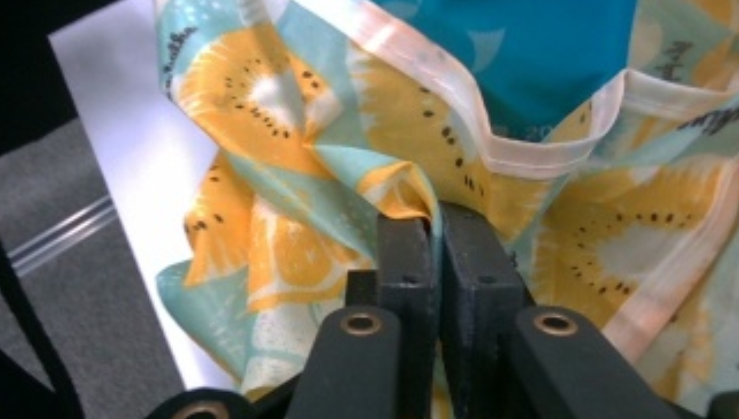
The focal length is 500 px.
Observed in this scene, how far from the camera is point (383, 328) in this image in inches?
2.67

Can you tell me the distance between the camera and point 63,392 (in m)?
0.340

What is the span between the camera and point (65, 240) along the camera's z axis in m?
1.139

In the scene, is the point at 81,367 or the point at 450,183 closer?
the point at 450,183

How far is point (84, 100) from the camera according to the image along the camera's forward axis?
23.2cm

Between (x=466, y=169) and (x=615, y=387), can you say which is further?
(x=466, y=169)

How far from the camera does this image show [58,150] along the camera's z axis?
4.316 feet

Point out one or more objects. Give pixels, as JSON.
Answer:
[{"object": "blue packet", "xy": [496, 14]}]

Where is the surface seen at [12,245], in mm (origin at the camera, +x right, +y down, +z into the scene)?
(-809, 81, 1150)

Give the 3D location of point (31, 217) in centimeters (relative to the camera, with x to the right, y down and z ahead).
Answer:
(-79.4, 1.9, 118.9)

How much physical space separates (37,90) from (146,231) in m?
1.176

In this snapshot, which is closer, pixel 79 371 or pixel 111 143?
pixel 111 143

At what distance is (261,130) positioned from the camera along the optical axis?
12.2 centimetres

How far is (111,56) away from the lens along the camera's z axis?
0.249m

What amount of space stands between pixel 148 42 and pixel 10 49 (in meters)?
1.041

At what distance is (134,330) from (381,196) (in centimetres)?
99.7

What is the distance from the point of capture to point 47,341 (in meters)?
0.327
